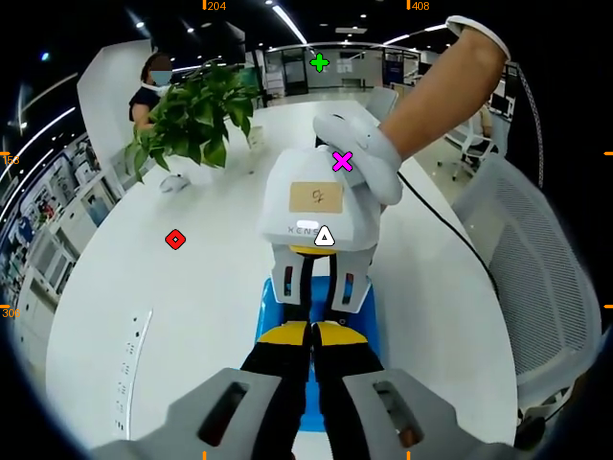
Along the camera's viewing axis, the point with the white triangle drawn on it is 0.10 meters out.
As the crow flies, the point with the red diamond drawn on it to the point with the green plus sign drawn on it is 6.58 meters.
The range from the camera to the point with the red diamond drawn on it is 0.37 meters.
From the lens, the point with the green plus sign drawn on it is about 4.53 meters away.
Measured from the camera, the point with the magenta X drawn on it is 0.10 meters away.
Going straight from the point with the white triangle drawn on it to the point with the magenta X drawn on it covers 0.04 meters.
